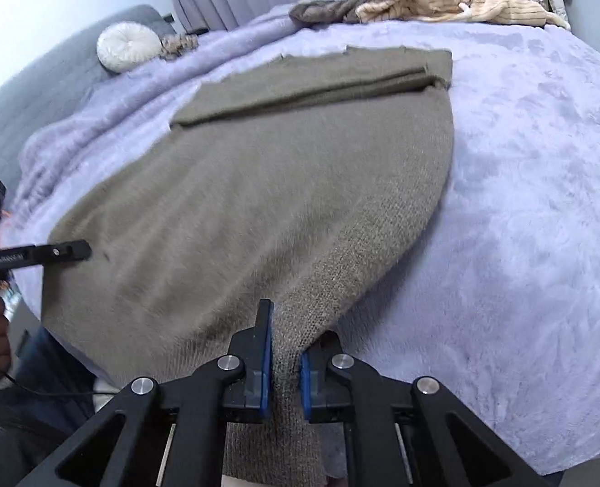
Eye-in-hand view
**Question:** How far are the point at (x=293, y=115) and the point at (x=111, y=219) from each other, in cm? No need to be exact. Don't use digits.
**Answer:** twenty-four centimetres

**Question:** Checking: how far is the point at (x=235, y=178) from my camera right now, in cm? No need to be exact. Don't use digits.
**Answer:** twenty-five centimetres

**Question:** How far does the camera sit from the round white tufted cushion, in cm? No need to be exact. Don't use digits. (Use 'None' if it's out of view.)
**Answer:** ninety-five centimetres

